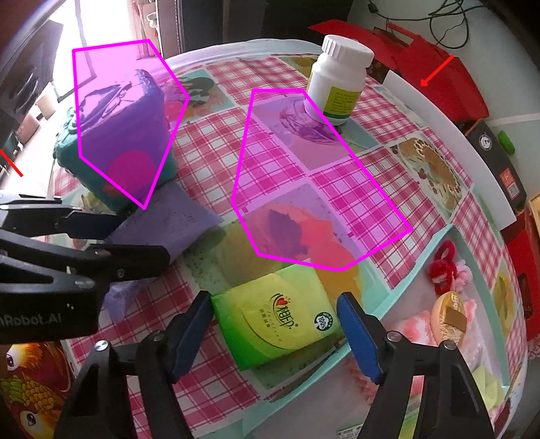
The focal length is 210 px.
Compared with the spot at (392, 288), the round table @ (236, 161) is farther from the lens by 3.8 centimeters.
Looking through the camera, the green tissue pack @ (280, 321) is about 10.2 centimeters away.
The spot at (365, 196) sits 17.6 centimeters from the camera.
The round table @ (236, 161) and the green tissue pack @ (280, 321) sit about 13.4 centimeters from each other.
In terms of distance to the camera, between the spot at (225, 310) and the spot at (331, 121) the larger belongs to the spot at (331, 121).
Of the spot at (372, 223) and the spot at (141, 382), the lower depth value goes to the spot at (141, 382).
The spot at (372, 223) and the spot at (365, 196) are 2.7 centimeters apart.
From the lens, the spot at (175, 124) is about 19.5 centimeters away.
